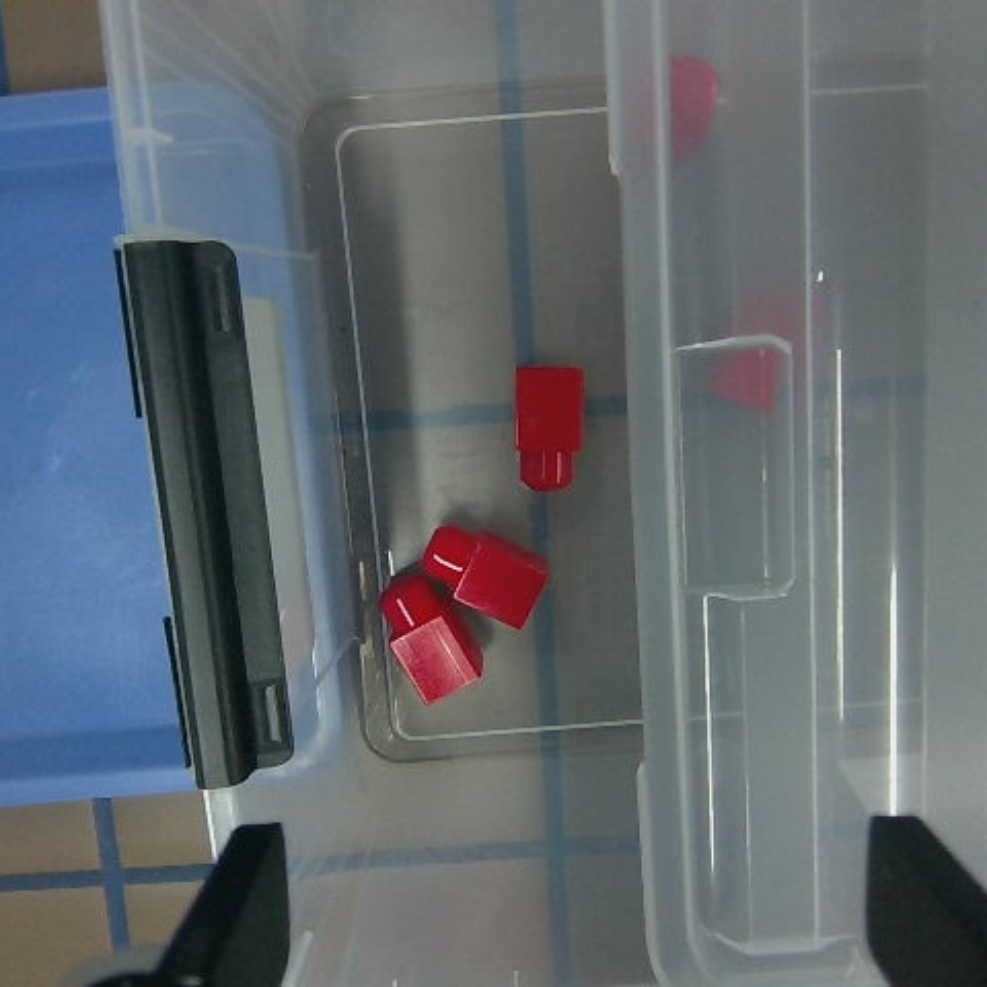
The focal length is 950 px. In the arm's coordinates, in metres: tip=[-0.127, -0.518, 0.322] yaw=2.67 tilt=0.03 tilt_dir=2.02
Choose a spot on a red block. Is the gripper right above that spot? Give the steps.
Red block: pixel (434, 646)
Going straight down, the gripper lands at: (513, 531)
Error right in the picture ≈ -0.038 m
Error up in the picture ≈ -0.049 m
Picture right, in the arm's axes = (cos(yaw), sin(yaw)) = (cos(2.67), sin(2.67)) = (-0.891, 0.454)
Picture up, in the arm's axes = (-sin(yaw), cos(yaw)) = (-0.454, -0.891)
Move = error right × picture right + error up × picture up = -0.038 × (-0.891, 0.454) + (-0.049) × (-0.454, -0.891) = (0.056, 0.026) m
Goal = tip + move = (-0.127, -0.518) + (0.056, 0.026) = (-0.071, -0.492) m
Distance to move = √(0.056² + 0.026²) = 0.062 m
Lined up (within 0.02 m)? 0.062 ≥ 0.02, so no
